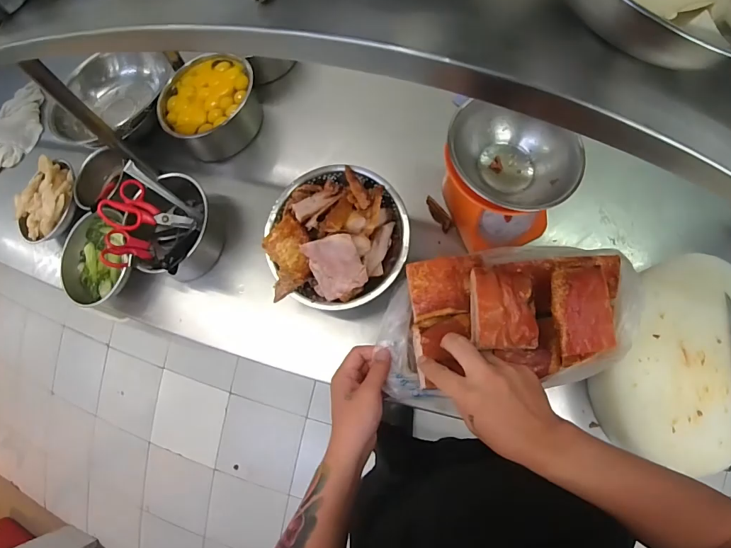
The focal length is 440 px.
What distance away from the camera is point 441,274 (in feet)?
1.708

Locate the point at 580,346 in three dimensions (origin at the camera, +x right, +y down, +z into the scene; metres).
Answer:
(0.250, 0.082, 0.462)

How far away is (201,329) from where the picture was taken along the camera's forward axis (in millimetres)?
704

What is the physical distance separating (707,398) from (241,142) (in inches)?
35.29

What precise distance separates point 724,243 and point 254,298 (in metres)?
0.881

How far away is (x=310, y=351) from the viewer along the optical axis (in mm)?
676

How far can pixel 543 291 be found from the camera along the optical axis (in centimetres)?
51.4

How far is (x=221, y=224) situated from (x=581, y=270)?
56.9 cm

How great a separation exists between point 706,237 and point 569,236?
1.006 feet

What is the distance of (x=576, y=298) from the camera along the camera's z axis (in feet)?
1.531

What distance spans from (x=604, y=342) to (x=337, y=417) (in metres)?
0.333

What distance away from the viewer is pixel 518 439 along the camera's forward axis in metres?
0.385

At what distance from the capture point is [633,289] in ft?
1.548

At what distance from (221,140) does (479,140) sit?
433 millimetres

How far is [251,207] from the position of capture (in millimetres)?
756

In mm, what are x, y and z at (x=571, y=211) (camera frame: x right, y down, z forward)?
(348, -114, 687)

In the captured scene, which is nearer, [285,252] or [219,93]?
[285,252]

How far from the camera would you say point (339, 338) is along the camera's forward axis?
26.36 inches

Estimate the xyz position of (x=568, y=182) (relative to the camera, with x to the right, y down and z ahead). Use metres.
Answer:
(0.257, -0.124, 0.515)
